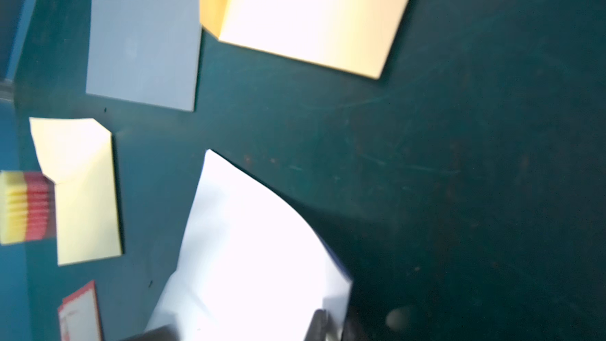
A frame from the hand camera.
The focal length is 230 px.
If this image were spun half a turn, would the gripper appear right of the cream envelope located at column 72, row 142? Return JSON.
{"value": "no"}
If the camera had to face away from the cream envelope located at column 72, row 142, which way would it rotate, left or right? Return JSON.
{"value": "right"}
